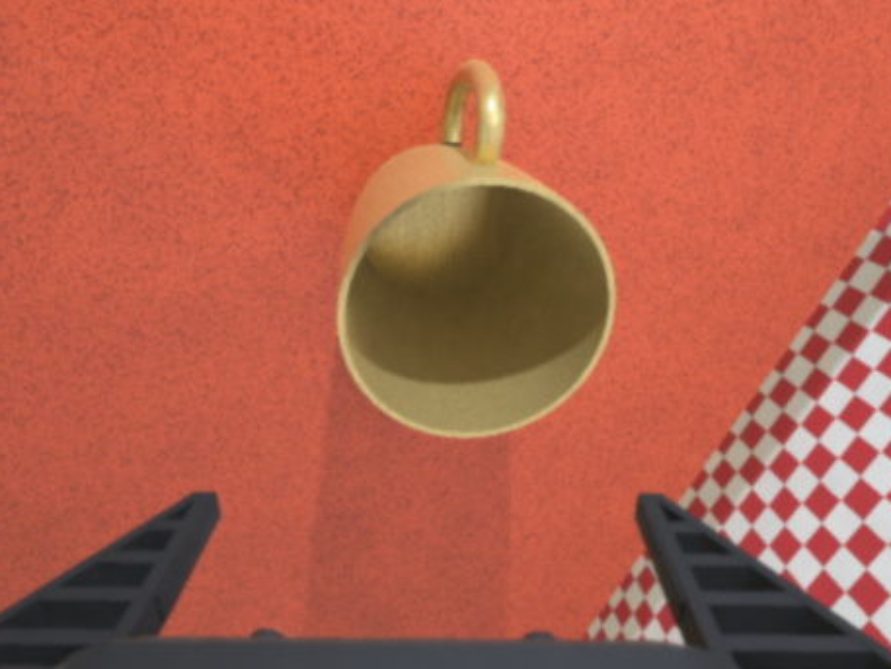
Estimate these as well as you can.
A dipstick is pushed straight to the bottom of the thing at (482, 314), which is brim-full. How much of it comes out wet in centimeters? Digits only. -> 11.9
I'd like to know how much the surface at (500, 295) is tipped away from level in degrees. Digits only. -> 83
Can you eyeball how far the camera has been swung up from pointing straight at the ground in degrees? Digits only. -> 27
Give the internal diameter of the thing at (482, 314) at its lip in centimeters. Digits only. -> 9.2
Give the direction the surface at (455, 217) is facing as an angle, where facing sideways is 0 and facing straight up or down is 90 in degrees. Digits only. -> 90
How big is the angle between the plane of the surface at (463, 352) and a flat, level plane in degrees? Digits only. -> 86
